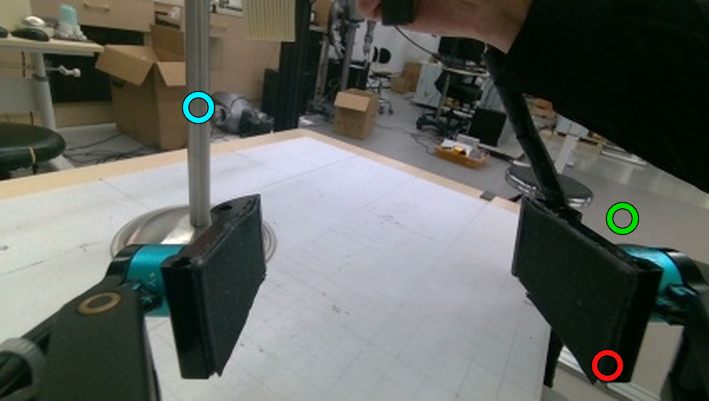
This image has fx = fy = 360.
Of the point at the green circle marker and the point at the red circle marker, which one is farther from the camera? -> the point at the green circle marker
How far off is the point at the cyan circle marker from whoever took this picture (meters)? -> roughly 0.30 m
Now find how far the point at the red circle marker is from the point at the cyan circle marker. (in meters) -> roughly 0.31 m
